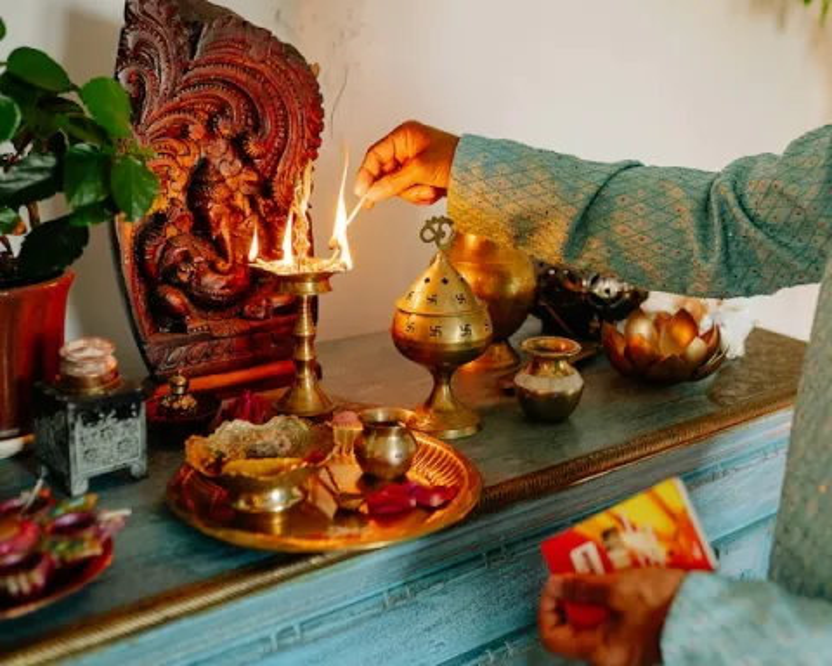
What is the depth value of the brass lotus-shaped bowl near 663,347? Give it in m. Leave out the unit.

1.44

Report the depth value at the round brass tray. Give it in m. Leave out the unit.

1.13

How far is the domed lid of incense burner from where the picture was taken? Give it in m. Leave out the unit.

1.31

